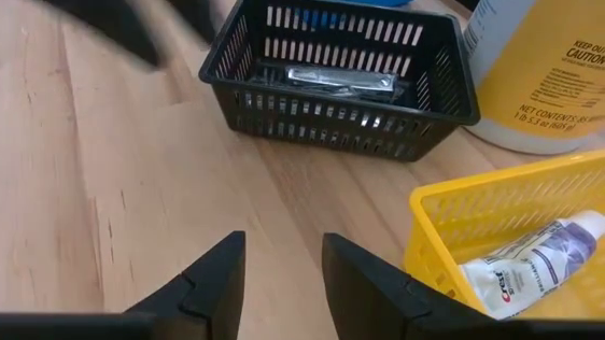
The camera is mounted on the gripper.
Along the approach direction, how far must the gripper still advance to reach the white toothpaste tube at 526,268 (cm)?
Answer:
4.8cm
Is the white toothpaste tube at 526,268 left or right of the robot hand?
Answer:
Right
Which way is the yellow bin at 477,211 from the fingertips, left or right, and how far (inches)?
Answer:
3.8in right
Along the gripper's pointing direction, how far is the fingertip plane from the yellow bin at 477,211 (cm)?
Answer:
5.8cm
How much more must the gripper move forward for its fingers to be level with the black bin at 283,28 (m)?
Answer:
0.201m
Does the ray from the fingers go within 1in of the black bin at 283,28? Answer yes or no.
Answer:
No
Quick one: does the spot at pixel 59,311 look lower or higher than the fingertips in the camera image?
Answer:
Lower
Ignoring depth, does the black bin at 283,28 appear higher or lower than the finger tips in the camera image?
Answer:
Higher
